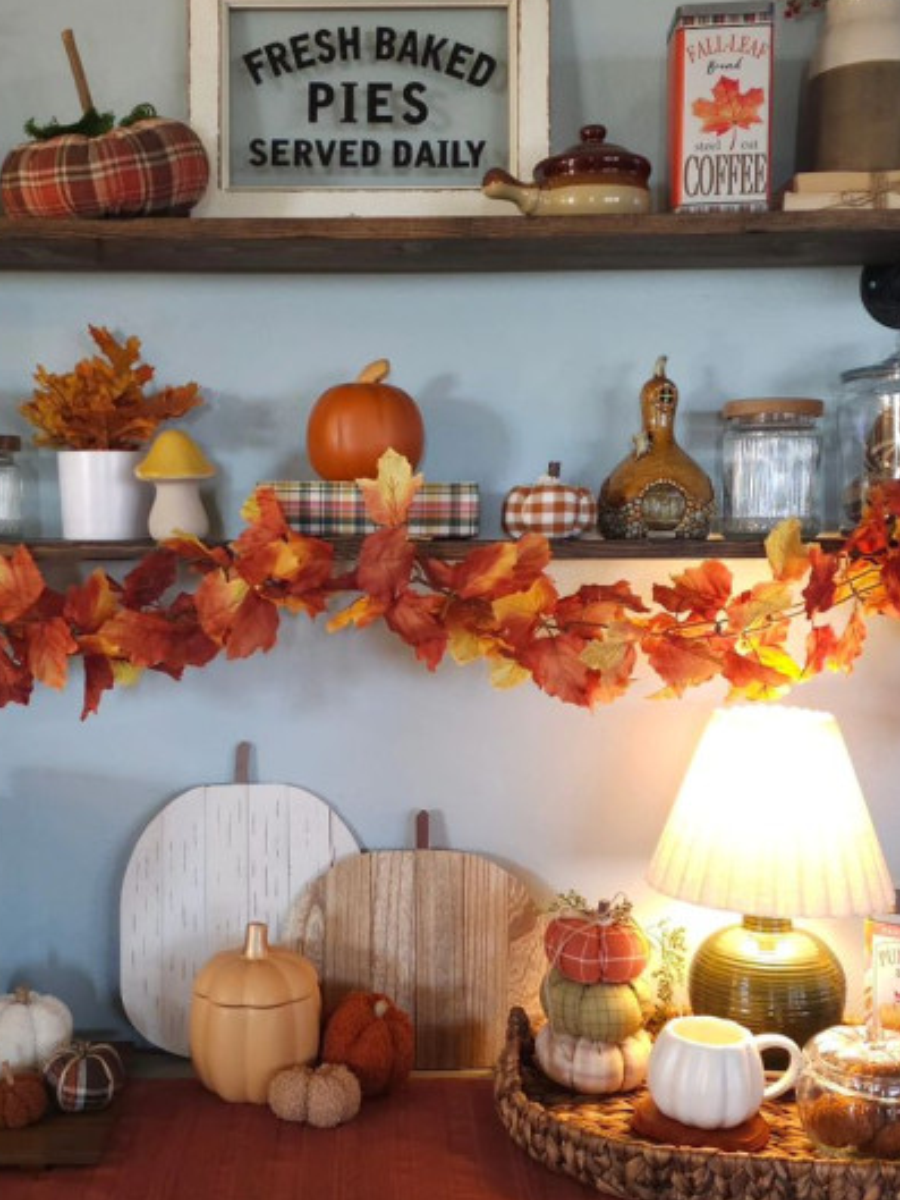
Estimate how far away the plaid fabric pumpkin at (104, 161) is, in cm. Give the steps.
Endpoints: (0, 176), (209, 163)
Actual size ≈ 22.0 cm
Apparent size = sqrt((209 - 0)^2 + (176 - 163)^2) = 209 px
Focal length ≈ 1330 px
Distance from the camera = focal length * actual size / apparent size = 1330 * 22.0 / 209 = 140.0 cm
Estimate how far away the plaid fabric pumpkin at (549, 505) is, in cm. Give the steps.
Endpoints: (501, 508), (597, 507)
Actual size ≈ 10.3 cm
Apparent size = sqrt((597 - 501)^2 + (508 - 507)^2) = 96 px
Distance from the camera = focal length * actual size / apparent size = 1330 * 10.3 / 96 = 142.7 cm
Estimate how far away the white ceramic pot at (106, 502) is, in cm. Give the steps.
Endpoints: (101, 450), (101, 543)
Actual size ≈ 10.2 cm
Apparent size = 543 - 450 = 93 px
Distance from the camera = focal length * actual size / apparent size = 1330 * 10.2 / 93 = 145.9 cm
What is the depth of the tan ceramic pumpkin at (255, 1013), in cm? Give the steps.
Endpoints: (255, 921), (255, 1105)
Actual size ≈ 20.5 cm
Apparent size = 1105 - 921 = 184 px
Distance from the camera = focal length * actual size / apparent size = 1330 * 20.5 / 184 = 148.2 cm
